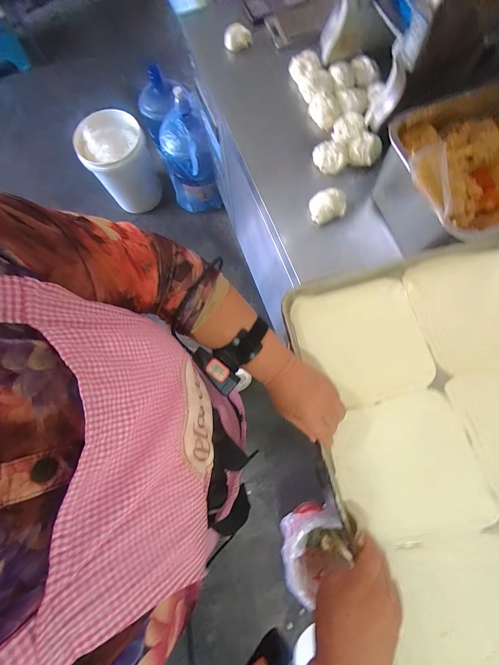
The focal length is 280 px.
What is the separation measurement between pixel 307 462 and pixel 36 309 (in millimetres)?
1243

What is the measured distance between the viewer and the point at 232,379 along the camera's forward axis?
361 millimetres

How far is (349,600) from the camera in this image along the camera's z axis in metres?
0.280

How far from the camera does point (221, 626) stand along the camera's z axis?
1060mm

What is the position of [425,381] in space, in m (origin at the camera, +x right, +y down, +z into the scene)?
(0.263, 0.073, 0.413)

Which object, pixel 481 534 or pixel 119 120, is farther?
pixel 119 120

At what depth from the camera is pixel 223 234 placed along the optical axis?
5.427 feet

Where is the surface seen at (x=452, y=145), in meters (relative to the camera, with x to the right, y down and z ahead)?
(0.393, -0.363, 0.534)

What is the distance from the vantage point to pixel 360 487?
0.389m

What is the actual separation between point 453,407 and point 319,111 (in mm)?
723

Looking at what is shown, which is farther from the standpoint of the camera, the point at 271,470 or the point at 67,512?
the point at 271,470

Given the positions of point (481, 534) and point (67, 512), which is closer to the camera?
point (67, 512)

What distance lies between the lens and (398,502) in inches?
15.06

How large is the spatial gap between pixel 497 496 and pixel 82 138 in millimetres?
1716

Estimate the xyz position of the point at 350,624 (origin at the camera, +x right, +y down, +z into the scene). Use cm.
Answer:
(9.8, 28.1, 26.5)

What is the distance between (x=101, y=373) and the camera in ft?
0.627

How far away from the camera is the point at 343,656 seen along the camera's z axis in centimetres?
24.8

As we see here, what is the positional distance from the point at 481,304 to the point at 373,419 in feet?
0.815

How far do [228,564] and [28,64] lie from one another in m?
2.687

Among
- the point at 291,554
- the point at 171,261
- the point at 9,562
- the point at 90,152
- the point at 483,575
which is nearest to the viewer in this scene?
the point at 9,562

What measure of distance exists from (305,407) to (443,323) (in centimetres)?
27.5

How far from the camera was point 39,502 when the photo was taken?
0.157m

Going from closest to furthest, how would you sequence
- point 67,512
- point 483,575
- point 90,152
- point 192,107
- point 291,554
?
point 67,512 → point 483,575 → point 291,554 → point 192,107 → point 90,152
